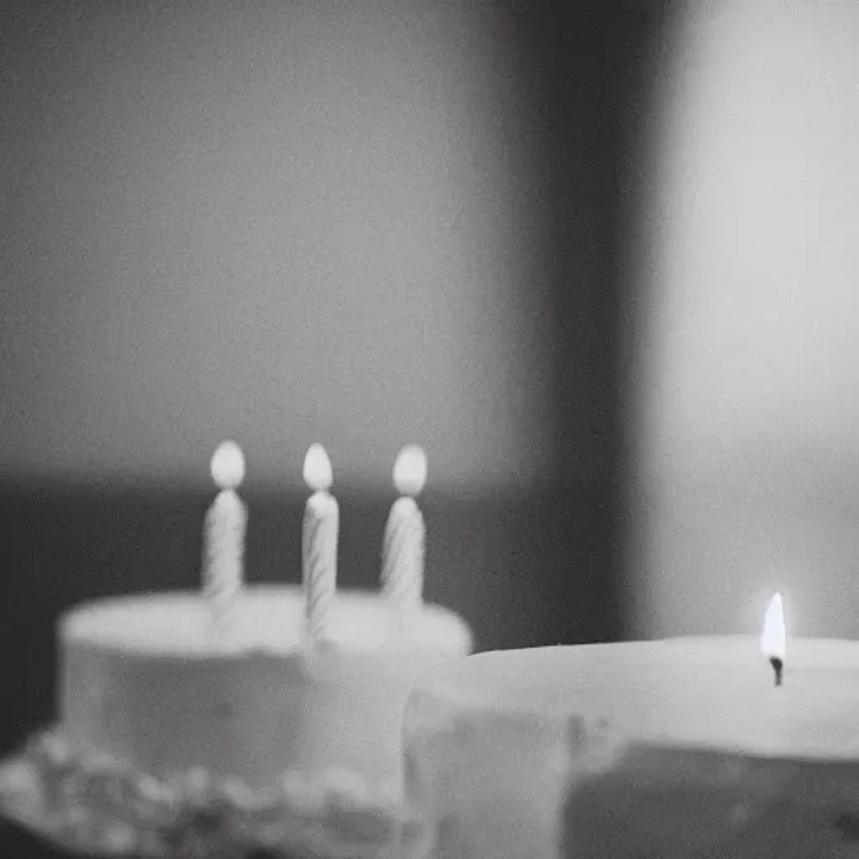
Query: Along its longest axis, how long is the candle flame located at (774, 629)? In inches, please.
Result: 0.5 in
Query: Any idea how wide the candle located at (319, 542) is? In inches, please.
Result: 0.4 in
Query: How far are the candle located at (319, 542) and the candle flame located at (774, 629) from each other? In inches, please.
Result: 8.0 in
Query: For this image, determine the depth of the candle located at (319, 542). In inches, please.
Result: 23.1 in
